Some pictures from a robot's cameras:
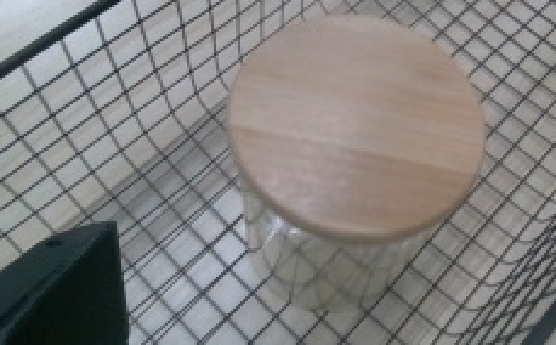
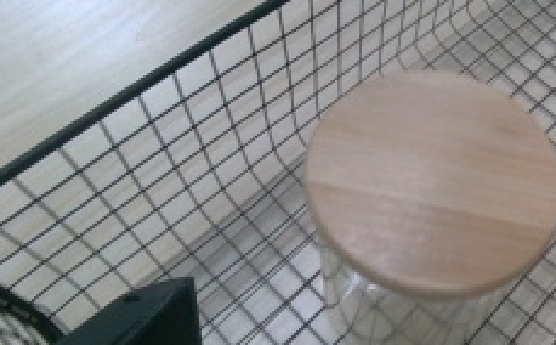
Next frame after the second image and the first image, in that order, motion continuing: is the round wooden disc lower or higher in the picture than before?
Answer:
Higher.
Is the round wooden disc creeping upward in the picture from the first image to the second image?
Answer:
No.
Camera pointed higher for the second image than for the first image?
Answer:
Yes.
